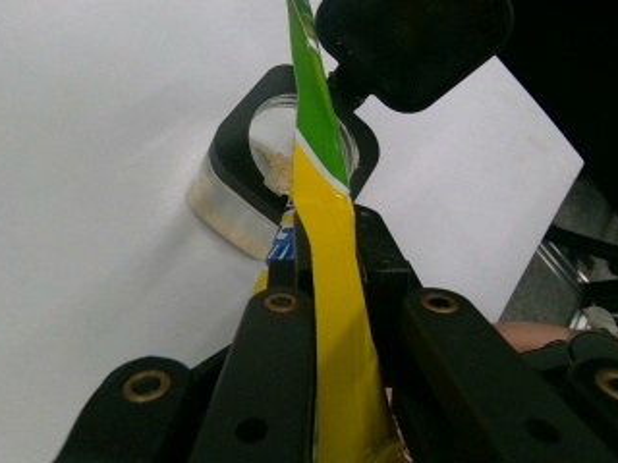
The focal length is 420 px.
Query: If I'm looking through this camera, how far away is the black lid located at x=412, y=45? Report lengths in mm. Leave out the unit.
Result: 195
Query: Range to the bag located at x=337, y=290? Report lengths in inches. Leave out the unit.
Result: 3.2
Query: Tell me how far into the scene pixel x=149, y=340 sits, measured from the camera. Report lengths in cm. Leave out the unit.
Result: 23.2
